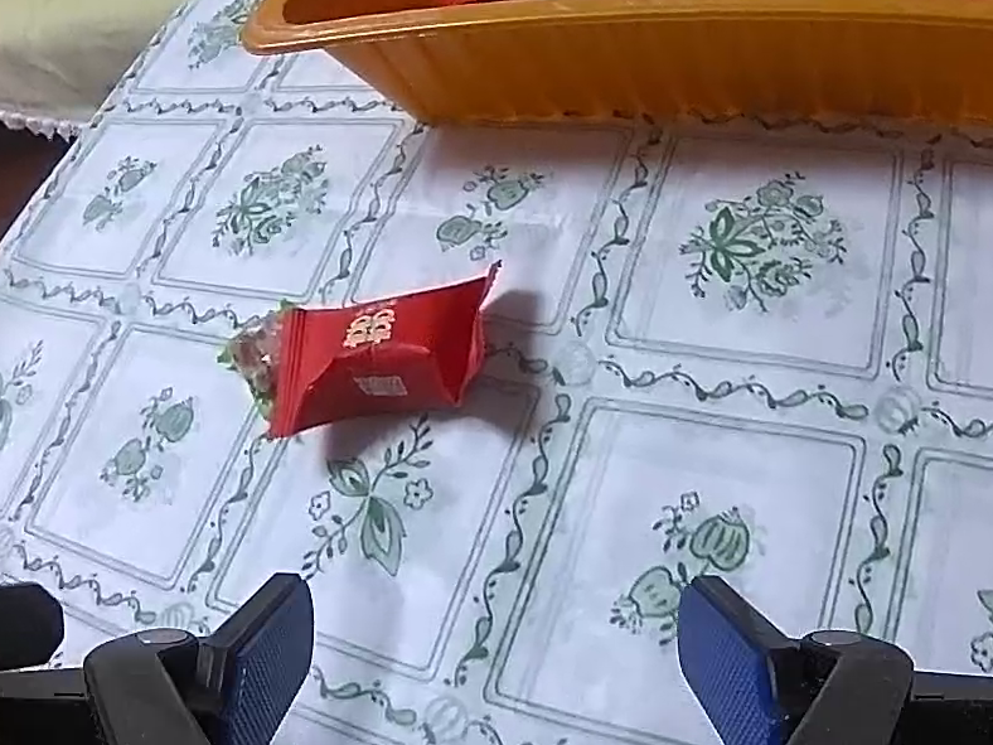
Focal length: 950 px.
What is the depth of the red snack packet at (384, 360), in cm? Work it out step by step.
Physical size ≈ 3.1 cm
Opposite edges: (372, 301), (396, 413)
Size in pixels = √((396 − 372)² + (413 − 301)²) = 115 px
Depth = focal length × physical size / size in pixels = 950 × 3.1 / 115 = 25.6 cm
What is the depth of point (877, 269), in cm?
24.6
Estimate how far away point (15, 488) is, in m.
0.302
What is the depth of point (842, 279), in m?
0.247
